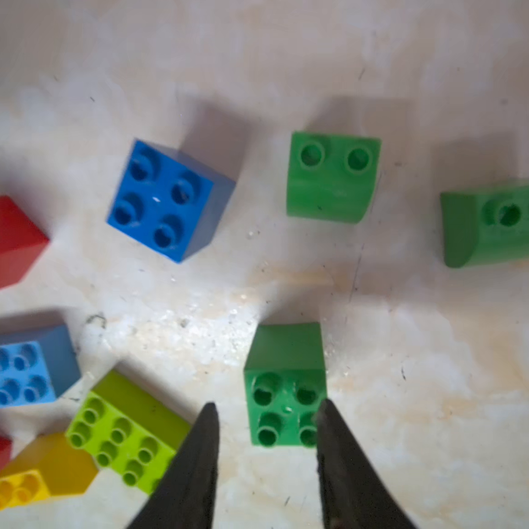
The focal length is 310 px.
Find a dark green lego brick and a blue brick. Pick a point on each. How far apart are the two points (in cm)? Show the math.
Dark green lego brick: pixel (513, 220), depth ≈ 10.5 cm
Blue brick: pixel (171, 198), depth ≈ 10.6 cm
Offset across the image ≈ 11.7 cm
Depth offset = 10.6 − 10.5 = 0.1 cm
Straight-line distance = √(offset across the image² + depth offset²) = √(11.7² + 0.1²) = 11.7 cm
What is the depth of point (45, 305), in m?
0.168
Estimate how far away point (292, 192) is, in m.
0.117
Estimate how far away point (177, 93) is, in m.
0.141
